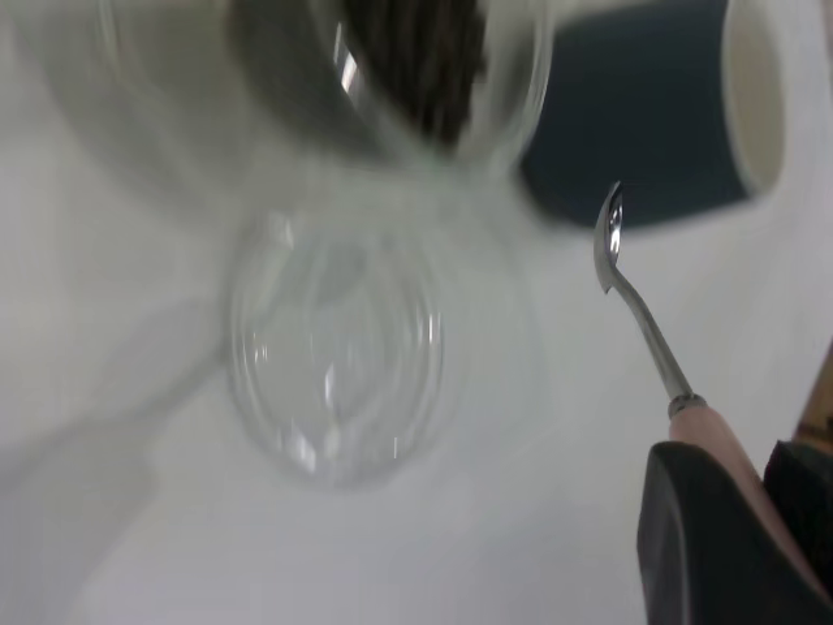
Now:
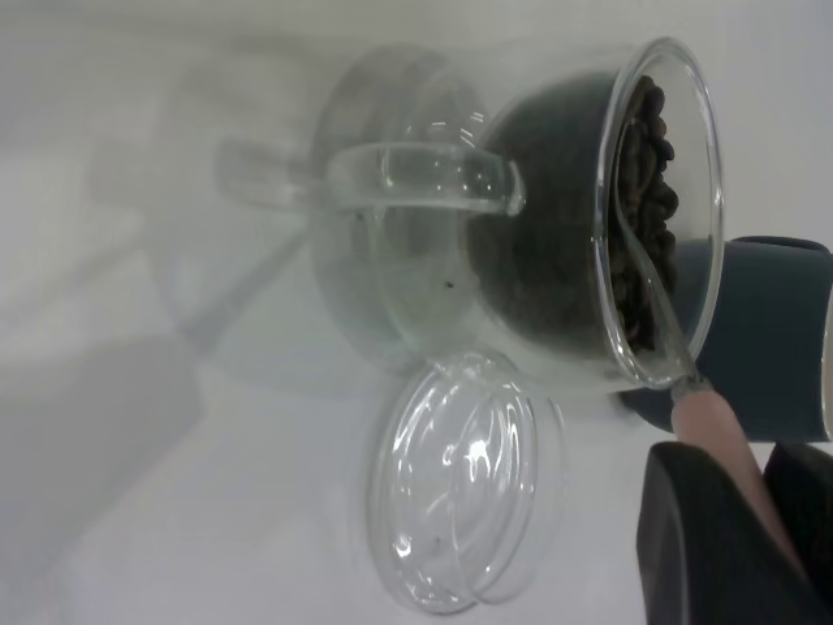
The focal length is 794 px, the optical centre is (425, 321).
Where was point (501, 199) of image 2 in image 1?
out of view
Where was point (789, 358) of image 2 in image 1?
[696, 112]
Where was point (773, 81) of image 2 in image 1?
out of view
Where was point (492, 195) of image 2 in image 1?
out of view
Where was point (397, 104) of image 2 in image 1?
out of view
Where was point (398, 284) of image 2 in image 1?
[207, 133]
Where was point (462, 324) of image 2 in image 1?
[311, 164]
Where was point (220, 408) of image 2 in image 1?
[4, 309]
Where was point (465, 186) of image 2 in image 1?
out of view
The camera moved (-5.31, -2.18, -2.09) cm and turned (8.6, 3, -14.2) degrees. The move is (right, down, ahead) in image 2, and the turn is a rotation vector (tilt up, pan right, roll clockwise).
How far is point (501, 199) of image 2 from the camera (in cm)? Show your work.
Match in image 1: out of view, so can't triangulate
Depth by eye ≈ 17.5 cm
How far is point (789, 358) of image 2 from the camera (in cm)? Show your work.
Match in image 1: (696, 112)
Lens distortion: small
Without the rotation = (696, 112) rotated by (-8.6, -3, 14.2) degrees = (672, 301)
Parallax in x = 672 − 789 = -117 px
Pixels from centre = 672 − 425 = 247 px
Depth = (focal length × move right − pixels from centre × move ahead) / parallax = (794 × (-5.31) − 247 × (-2.09)) / (-117) = (-4216.14 − (-516.23)) / (-117) = -3699.91 / (-117) = 31.6 cm
